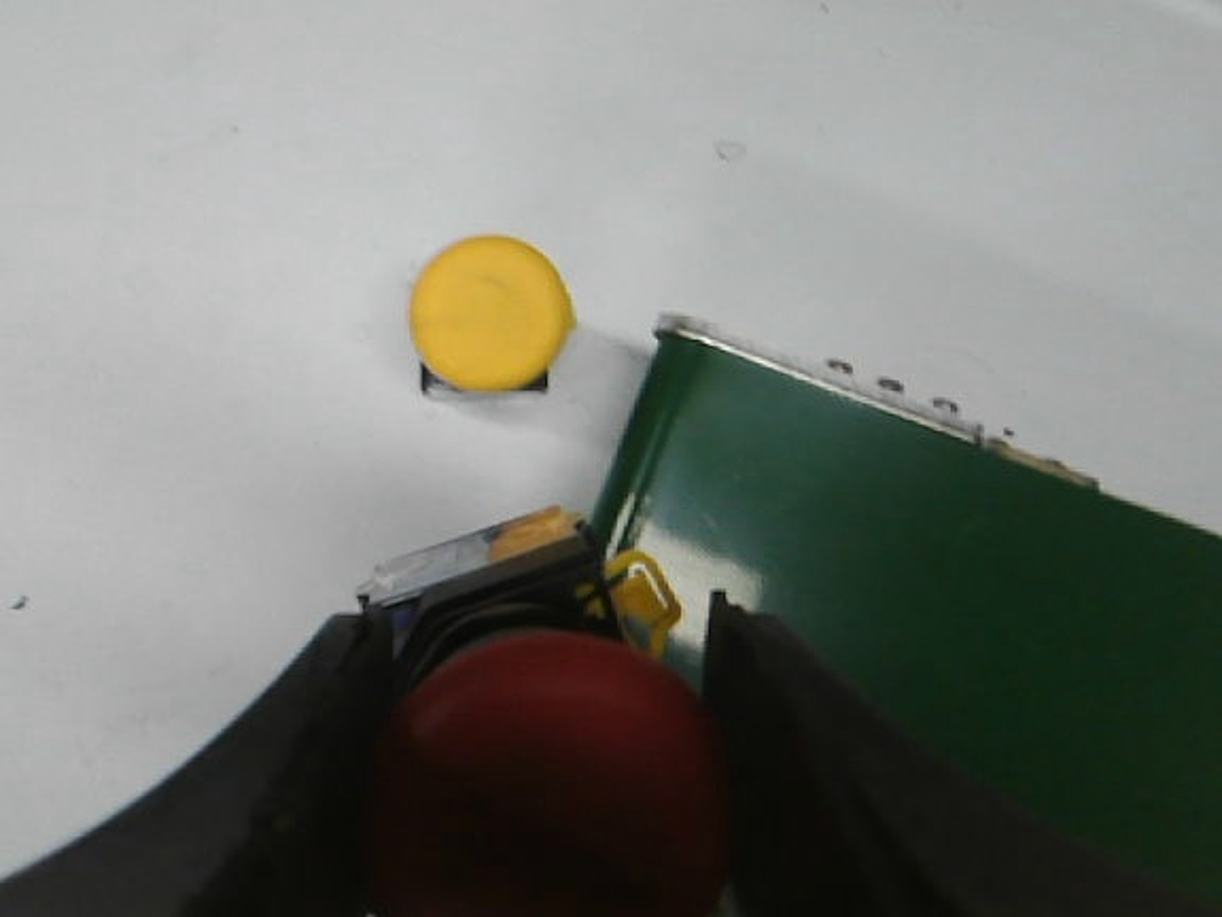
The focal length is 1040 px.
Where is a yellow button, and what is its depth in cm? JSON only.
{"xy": [493, 317], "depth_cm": 24.5}
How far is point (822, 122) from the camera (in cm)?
33.2
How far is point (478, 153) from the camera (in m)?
0.324
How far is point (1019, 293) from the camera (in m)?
0.331
